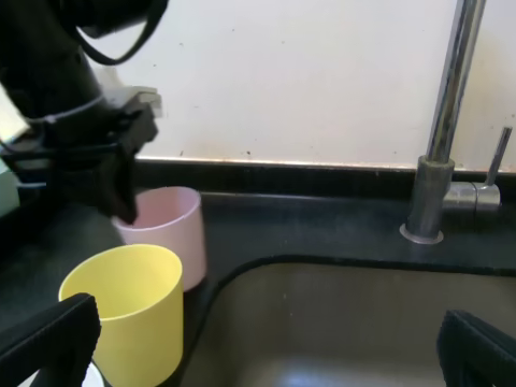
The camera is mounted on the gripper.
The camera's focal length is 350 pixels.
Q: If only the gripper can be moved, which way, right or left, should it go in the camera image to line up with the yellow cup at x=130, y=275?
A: left
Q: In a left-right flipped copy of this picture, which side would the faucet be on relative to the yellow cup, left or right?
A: left
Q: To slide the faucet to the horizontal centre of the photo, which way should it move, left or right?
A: left
